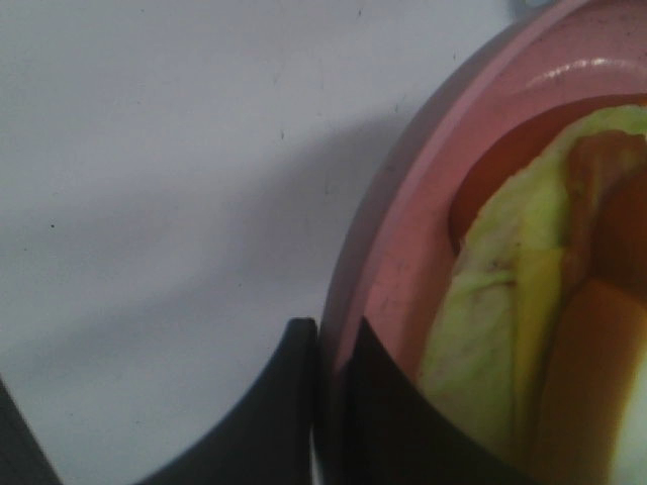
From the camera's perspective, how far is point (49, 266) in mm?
229

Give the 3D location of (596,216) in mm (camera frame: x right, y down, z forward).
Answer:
(64, -1, 119)

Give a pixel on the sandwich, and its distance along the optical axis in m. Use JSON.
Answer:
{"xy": [504, 334], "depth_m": 0.122}

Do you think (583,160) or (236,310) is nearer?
(583,160)

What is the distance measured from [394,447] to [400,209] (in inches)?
1.69

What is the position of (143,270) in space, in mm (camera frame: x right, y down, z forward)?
(-90, 24, 251)

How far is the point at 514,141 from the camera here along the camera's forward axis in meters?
0.13

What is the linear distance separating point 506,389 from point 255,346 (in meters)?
0.20

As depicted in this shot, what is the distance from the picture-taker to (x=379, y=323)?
12.4cm

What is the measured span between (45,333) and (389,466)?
0.22 meters

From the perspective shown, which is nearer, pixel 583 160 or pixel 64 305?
pixel 583 160

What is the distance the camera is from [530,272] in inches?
4.75

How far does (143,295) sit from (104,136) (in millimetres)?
79

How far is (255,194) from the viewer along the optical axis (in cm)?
27.5

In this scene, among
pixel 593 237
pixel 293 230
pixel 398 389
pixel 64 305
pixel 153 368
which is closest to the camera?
pixel 398 389

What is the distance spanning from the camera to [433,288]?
0.421ft

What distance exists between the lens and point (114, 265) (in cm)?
24.4

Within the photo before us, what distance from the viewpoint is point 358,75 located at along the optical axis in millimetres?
295
